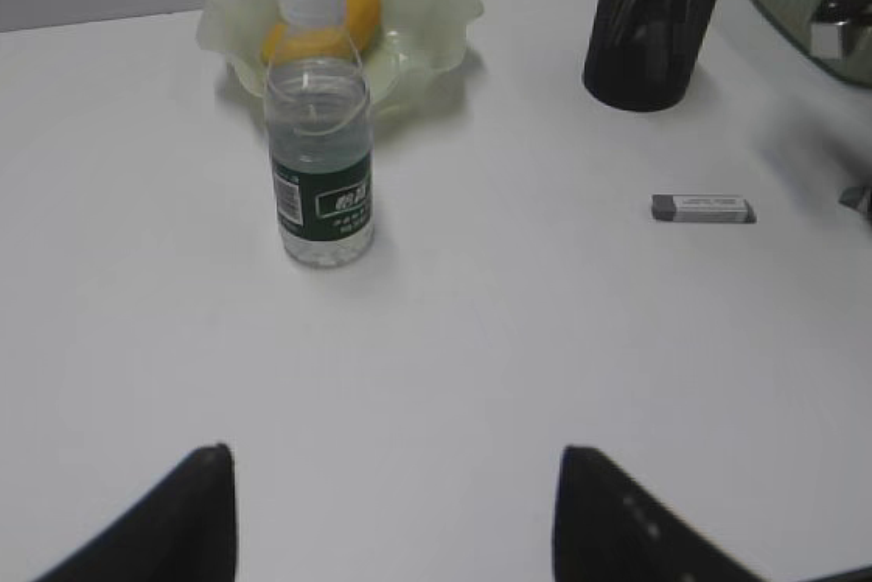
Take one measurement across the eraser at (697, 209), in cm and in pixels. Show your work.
Physical size ≈ 6.2 cm
Edge pixels: (652, 209), (751, 209)
Size in the image = 751 - 652 = 99 px
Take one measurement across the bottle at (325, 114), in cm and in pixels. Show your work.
Physical size ≈ 5.5 cm
Edge pixels: (267, 119), (369, 111)
Size in the image = √((369 - 267)² + (119 - 111)²) = 102 px
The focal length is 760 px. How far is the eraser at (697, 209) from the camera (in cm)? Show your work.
Distance from the camera = focal length · physical size / size in the image = 760 · 6.2 / 99 = 47.6 cm
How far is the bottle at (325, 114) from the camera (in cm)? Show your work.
Distance from the camera = focal length · physical size / size in the image = 760 · 5.5 / 102 = 41.0 cm
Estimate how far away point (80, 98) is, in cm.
59.4
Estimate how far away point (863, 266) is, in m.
0.471
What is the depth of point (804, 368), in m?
0.422
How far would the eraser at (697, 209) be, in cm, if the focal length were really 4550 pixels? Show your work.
Distance from the camera = focal length · physical size / size in the image = 4550 · 6.2 / 99 = 284.9 cm
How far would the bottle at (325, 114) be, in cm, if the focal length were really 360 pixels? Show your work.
Distance from the camera = focal length · physical size / size in the image = 360 · 5.5 / 102 = 19.4 cm
